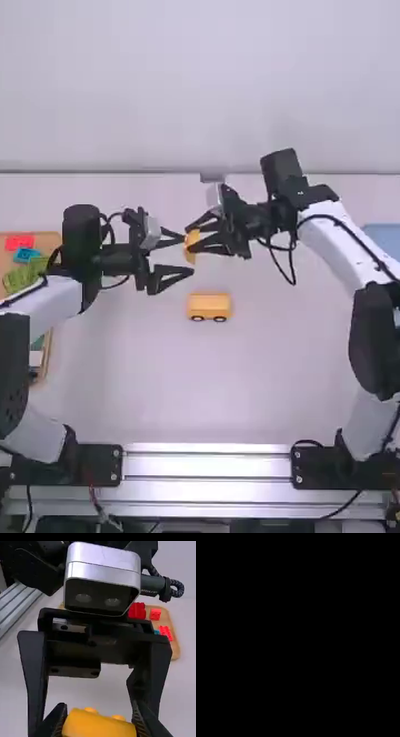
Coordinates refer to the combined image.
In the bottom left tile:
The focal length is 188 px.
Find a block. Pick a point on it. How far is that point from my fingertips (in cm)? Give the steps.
Where the fingertips would meet: at (101, 712), depth ≈ 9.5 cm
Block: at (99, 731), depth ≈ 7.8 cm
Ahead = object depth - fingertip depth = 7.8 - 9.5 = -1.7 cm
Right of the fingertips ≈ -0.1 cm
Down from the fingertips ≈ 0.2 cm
Distance = √(ahead² + right² + down²) = √((-1.7)² + (-0.1)² + 0.2²) = 1.7 cm
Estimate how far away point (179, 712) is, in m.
0.37
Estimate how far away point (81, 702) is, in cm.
38.3
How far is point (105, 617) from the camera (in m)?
0.16
